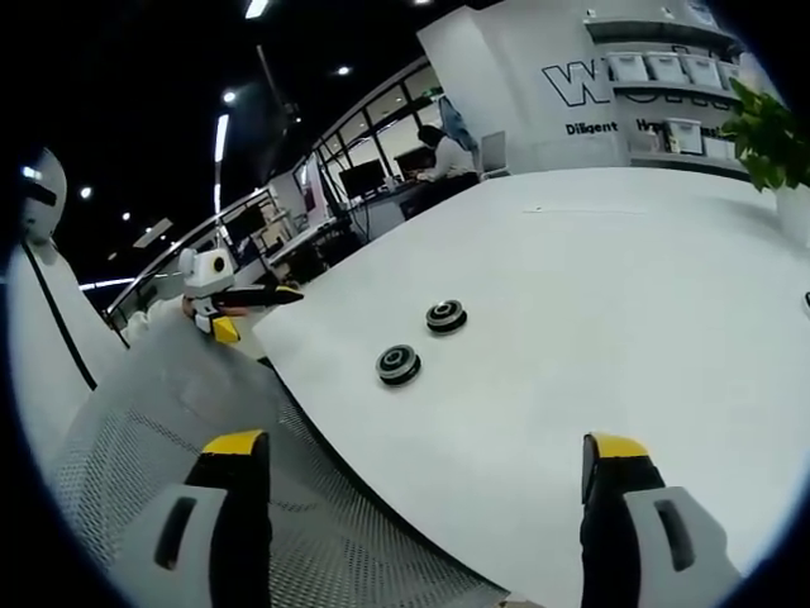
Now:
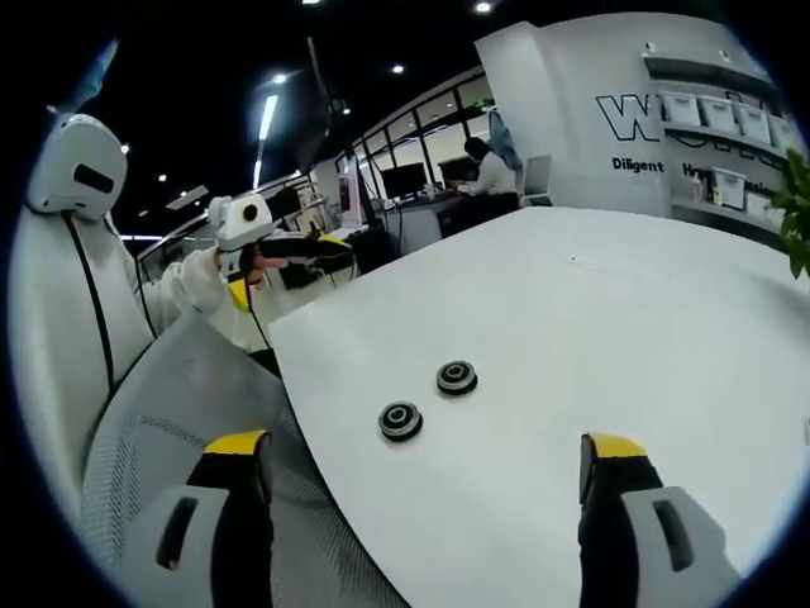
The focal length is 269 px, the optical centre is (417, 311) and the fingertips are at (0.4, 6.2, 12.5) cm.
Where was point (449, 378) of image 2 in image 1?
[438, 315]
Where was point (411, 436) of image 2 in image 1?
[409, 377]
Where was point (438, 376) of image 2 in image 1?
[427, 316]
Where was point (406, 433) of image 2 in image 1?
[405, 374]
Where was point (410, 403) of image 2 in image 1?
[405, 345]
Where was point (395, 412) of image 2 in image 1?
[391, 355]
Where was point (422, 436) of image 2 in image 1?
[420, 375]
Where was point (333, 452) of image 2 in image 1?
[333, 413]
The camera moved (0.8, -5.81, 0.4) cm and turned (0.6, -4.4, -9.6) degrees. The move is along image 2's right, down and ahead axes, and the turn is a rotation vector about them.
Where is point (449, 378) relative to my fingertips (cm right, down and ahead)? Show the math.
In image 1: (438, 315)
Lens distortion: small
Corrected for the turn = (438, 315) rotated by (-0.6, 4.4, 9.6) degrees = (458, 323)
Parallax in y = 323 - 378 = -55 px
Pixels from centre = 323 - 311 = 12 px
Depth = (focal length * move down - pixels from centre * move ahead) / parallax = (269 * (-5.81) - 12 * 0.4) / (-55) = (-1562.89 - 4.8) / (-55) = -1567.69 / (-55) = 28.5 cm
Right of the camera ~ 3.5 cm
Down from the camera ~ 7.2 cm
Offset = (right, down, depth) - fingertips = (3.5, 7.2, 28.5) - (0.4, 6.2, 12.5) = (3.1, 1.0, 16.0) cm
Would the fingertips close on that exact spot? no
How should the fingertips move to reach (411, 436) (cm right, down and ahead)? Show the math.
In image 1: (409, 377)
Lens distortion: too large to triangulate
Depth ~ 24.3 cm
Right of the camera ~ -0.6 cm
Down from the camera ~ 12.3 cm
Offset = (right, down, depth) - fingertips = (-0.6, 12.3, 24.3) - (0.4, 6.2, 12.5) = (-1.0, 6.1, 11.8) cm
Would the fingertips close on that exact spot? no
